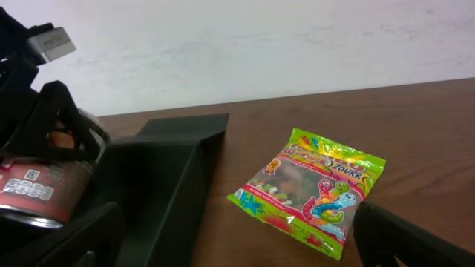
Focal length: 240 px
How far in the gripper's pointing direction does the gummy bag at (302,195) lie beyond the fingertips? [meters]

0.159

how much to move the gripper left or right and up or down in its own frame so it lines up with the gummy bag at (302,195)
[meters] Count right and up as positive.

(0.079, -0.117)

